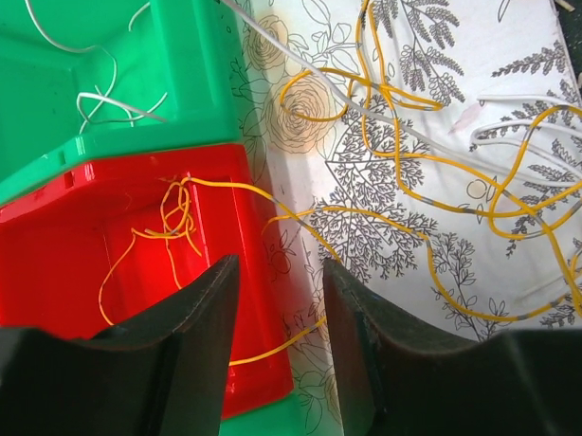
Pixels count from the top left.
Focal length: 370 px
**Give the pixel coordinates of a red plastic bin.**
65,264

